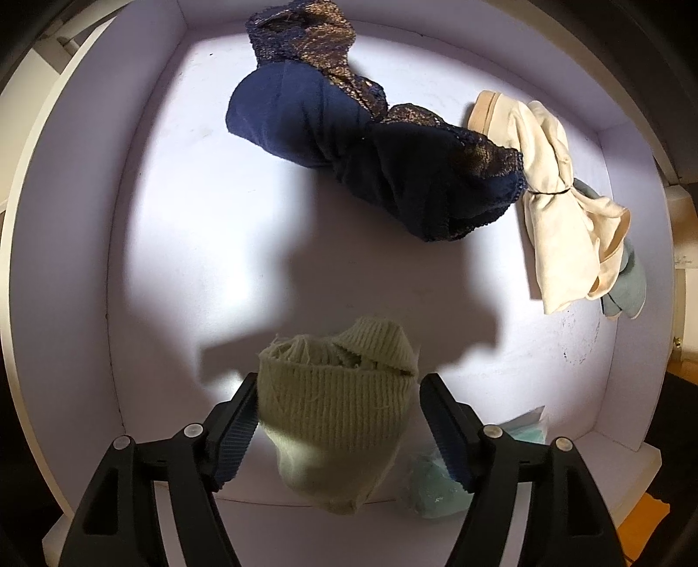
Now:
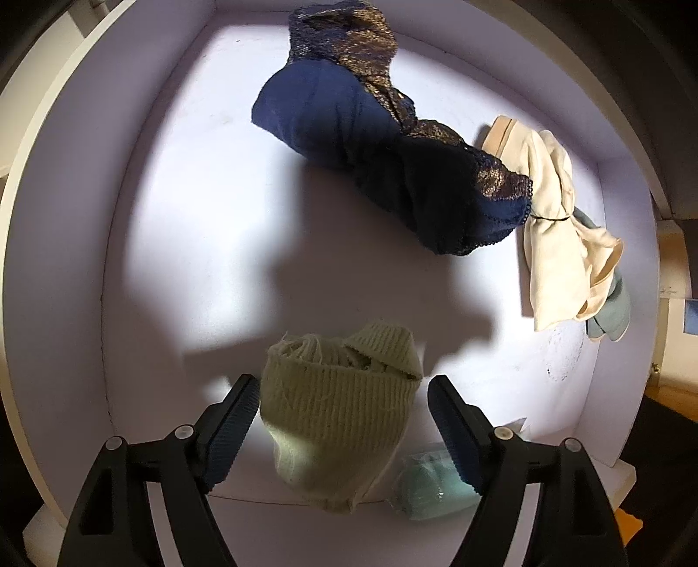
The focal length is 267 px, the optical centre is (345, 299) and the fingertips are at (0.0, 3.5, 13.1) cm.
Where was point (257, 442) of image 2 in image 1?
[262, 441]
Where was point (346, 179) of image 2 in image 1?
[329, 176]
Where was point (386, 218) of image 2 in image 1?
[374, 211]
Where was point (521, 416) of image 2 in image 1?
[538, 405]
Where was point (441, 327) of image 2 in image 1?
[445, 317]
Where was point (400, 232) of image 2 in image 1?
[391, 223]
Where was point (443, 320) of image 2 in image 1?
[446, 310]
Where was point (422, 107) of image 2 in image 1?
[400, 94]
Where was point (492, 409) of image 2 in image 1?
[505, 401]
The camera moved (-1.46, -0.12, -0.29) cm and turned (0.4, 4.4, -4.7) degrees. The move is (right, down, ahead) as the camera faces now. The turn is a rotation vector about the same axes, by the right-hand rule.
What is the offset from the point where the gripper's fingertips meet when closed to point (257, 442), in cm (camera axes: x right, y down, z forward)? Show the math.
Match in image 1: (262, 441)
Lens distortion: large, but it mostly cancels out here
Without the rotation = (262, 441) rotated by (-0.4, -4.4, 4.7) degrees = (227, 439)
Disparity in x = 227 − 257 = -30 px
Pixels from centre = 227 − 345 = -118 px
Depth = (focal length × move right − pixels from centre × move ahead) / disparity = (267 × (-1.46) − (-118) × (-0.29)) / (-30) = (-389.82 − 34.22) / (-30) = -424.04 / (-30) = 14.1 cm
Right of the camera ≈ -5.4 cm
Down from the camera ≈ 8.8 cm
Offset = (right, down, depth) − fingertips = (-5.4, 8.8, 14.1) − (0.0, 3.5, 13.1) = (-5.4, 5.3, 1.0) cm
Between the fingers? no
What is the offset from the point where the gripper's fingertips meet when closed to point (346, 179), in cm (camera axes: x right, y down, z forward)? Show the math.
Match in image 1: (329, 176)
Lens distortion: small
Without the rotation = (329, 176) rotated by (-0.4, -4.4, 4.7) degrees = (319, 176)
Disparity in x = 319 − 346 = -27 px
Pixels from centre = 319 − 345 = -26 px
Depth = (focal length × move right − pixels from centre × move ahead) / disparity = (267 × (-1.46) − (-26) × (-0.29)) / (-27) = (-389.82 − 7.54) / (-27) = -397.36 / (-27) = 14.7 cm
Right of the camera ≈ 0.1 cm
Down from the camera ≈ -7.1 cm
Offset = (right, down, depth) − fingertips = (0.1, -7.1, 14.7) − (0.0, 3.5, 13.1) = (0.1, -10.6, 1.6) cm
Between the fingers? no
